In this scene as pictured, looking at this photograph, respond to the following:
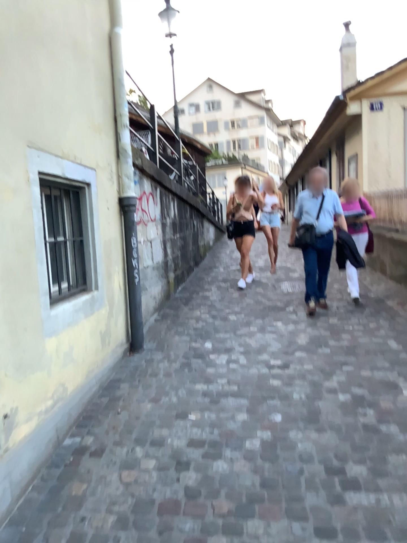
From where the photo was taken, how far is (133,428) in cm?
263

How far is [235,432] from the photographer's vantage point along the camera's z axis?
2.54 meters

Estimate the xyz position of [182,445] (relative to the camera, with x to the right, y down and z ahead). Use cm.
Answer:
(-11, 97, 243)

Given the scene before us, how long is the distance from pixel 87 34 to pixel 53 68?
2.55ft

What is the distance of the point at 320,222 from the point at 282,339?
1.54m

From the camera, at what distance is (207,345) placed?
3.96m

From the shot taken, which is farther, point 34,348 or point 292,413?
point 292,413

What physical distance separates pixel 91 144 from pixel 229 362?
77.5 inches

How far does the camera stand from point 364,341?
3.93m

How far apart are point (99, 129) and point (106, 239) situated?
2.80 ft

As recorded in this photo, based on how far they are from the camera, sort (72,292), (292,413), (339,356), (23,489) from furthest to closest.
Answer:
(339,356) > (72,292) > (292,413) > (23,489)

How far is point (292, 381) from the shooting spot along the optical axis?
125 inches

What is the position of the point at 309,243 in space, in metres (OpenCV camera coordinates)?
(1.17, -0.24, 4.91)

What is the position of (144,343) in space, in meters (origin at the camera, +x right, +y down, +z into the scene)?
(-0.53, 0.71, 4.10)

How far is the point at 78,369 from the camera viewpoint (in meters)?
2.89

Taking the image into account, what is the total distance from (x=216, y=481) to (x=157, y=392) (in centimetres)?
103

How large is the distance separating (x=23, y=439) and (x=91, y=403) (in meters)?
0.82

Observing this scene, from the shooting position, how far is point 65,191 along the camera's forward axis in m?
2.99

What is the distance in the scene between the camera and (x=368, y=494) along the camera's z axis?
2006 millimetres

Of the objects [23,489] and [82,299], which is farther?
[82,299]

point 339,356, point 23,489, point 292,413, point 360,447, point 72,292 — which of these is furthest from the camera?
point 339,356

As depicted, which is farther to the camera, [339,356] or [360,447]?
[339,356]

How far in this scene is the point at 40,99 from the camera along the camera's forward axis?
251 centimetres
